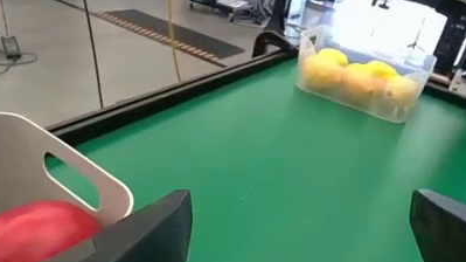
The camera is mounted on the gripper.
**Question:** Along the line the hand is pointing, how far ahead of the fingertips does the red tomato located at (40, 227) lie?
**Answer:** 0.063 m

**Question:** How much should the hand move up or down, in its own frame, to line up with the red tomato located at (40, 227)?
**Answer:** down: 0.044 m

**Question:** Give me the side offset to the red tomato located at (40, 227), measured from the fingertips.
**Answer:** left: 0.122 m

